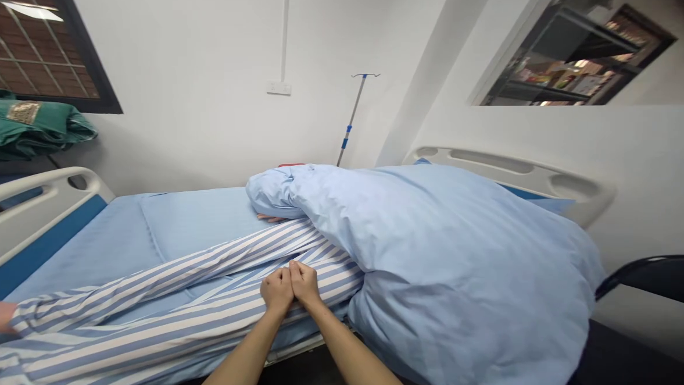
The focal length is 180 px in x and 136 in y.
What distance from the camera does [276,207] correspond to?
0.667 metres

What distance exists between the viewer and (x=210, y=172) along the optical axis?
1065 mm

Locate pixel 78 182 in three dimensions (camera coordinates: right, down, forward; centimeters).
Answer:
(-175.1, -8.6, 76.7)

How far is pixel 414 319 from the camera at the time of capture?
35.4cm

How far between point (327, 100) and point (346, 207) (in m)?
1.236

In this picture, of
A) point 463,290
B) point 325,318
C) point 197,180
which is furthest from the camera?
point 197,180

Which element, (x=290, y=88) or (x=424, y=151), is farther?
(x=424, y=151)

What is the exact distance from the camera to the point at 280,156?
127.5 cm

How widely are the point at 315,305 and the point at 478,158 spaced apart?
4.912 ft

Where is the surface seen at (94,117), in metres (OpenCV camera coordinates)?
(-1.508, -0.621, 0.724)

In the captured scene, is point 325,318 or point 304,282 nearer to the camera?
point 325,318

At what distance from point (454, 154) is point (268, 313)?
5.143ft

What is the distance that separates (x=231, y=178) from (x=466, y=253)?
50.22 inches

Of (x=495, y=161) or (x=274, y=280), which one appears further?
(x=495, y=161)

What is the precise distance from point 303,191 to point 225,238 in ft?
1.310

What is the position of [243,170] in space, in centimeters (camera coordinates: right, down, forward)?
(-70.9, -21.3, 116.7)

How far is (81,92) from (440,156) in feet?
7.657

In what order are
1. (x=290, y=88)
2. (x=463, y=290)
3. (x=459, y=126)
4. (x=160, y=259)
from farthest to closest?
(x=459, y=126)
(x=290, y=88)
(x=160, y=259)
(x=463, y=290)

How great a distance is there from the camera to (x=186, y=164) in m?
0.991

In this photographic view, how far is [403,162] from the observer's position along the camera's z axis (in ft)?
5.766

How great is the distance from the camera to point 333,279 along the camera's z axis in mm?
459

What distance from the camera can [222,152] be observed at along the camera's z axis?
106.4cm

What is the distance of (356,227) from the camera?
16.88 inches
